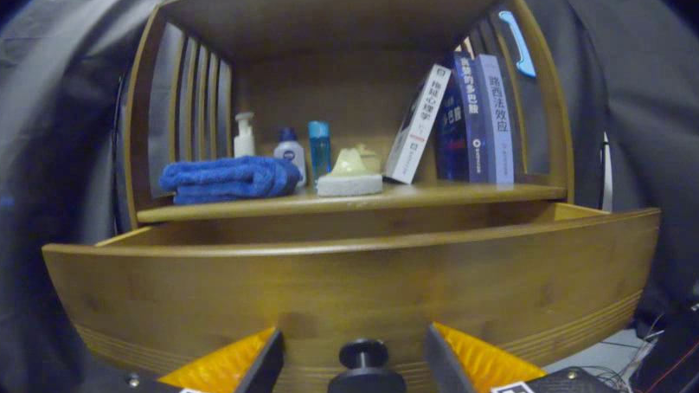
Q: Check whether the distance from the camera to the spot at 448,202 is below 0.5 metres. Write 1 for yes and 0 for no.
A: 1
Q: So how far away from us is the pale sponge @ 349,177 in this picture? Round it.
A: 0.30 metres
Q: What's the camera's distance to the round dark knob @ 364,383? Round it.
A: 0.11 metres
